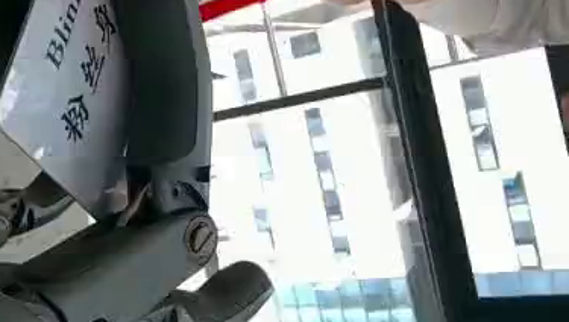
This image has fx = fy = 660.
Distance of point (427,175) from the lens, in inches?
137.5 inches

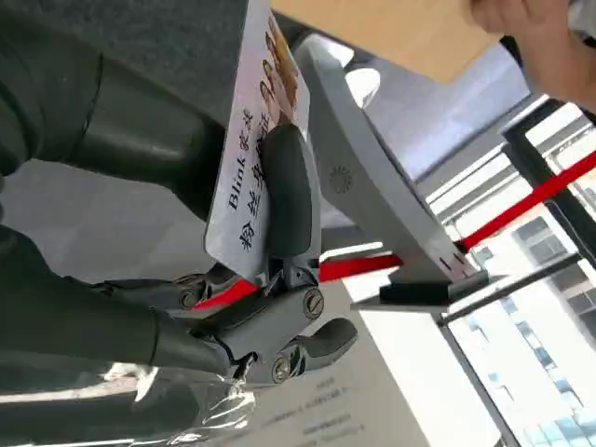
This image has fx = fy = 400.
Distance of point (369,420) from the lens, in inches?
119.9 inches

